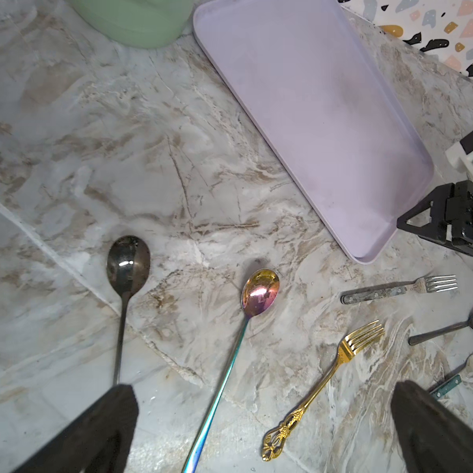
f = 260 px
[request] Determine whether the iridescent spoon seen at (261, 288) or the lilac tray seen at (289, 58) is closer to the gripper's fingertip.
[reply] iridescent spoon
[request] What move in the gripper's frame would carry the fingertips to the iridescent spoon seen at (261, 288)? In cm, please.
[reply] left 0.6 / down 8.2 / forward 17.3
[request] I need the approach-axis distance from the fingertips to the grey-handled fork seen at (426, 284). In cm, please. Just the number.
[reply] 29.1
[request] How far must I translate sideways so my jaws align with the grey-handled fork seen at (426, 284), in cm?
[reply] right 26.0
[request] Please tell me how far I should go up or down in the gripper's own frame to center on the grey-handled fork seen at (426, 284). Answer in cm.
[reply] down 16.0
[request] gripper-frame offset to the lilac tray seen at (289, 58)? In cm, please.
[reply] right 3.4 / up 14.0 / forward 39.1
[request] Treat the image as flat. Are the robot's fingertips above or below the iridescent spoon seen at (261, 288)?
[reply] below
